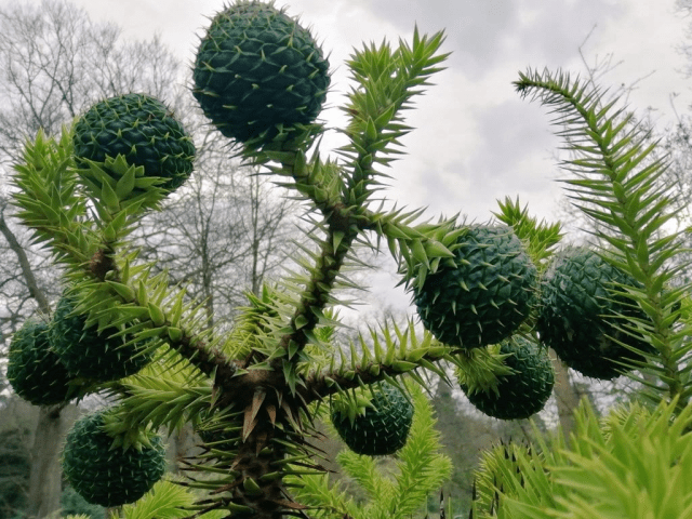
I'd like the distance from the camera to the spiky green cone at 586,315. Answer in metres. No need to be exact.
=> 0.90 m.
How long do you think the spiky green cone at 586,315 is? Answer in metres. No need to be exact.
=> 0.15 m.
